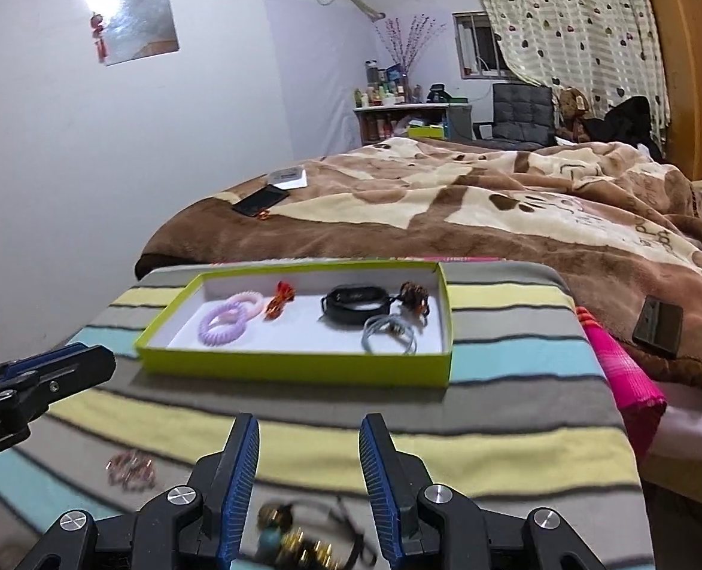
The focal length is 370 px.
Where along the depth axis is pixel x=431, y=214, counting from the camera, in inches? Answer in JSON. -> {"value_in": 31.5}
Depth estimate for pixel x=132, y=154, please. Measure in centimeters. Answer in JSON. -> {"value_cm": 136.5}
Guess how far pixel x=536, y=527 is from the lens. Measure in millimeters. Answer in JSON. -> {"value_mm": 61}
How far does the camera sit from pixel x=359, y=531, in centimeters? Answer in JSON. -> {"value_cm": 16.5}
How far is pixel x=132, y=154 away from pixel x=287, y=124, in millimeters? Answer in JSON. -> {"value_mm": 983}
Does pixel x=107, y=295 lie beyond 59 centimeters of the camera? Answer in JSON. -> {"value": true}
